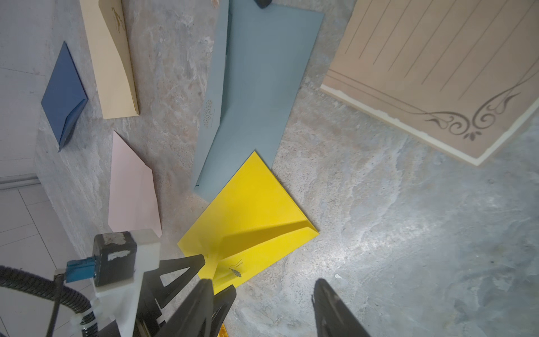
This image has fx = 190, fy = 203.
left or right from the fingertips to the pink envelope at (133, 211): left
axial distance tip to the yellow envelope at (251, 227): 0.129 meters
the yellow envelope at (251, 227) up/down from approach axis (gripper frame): down by 0.073 meters
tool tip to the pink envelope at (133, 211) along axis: 0.243 meters
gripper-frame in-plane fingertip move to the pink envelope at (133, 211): left by 0.255 meters; down by 0.132 meters
